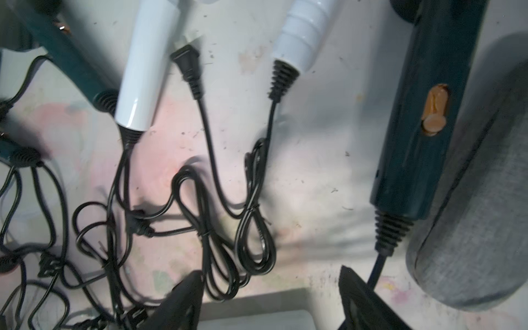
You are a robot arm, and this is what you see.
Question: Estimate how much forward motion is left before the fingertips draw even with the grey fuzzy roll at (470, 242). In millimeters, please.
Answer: 20

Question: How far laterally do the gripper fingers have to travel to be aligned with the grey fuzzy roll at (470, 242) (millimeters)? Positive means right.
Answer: 123

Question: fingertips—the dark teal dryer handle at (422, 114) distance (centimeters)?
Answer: 12.0

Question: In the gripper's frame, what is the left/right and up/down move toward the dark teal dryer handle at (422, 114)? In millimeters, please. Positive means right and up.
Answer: 88, 67

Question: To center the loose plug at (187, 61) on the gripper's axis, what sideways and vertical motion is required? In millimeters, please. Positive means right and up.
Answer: -80, 96

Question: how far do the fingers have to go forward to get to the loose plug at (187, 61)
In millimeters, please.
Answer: 150

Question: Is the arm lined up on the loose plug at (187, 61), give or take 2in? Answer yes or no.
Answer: no

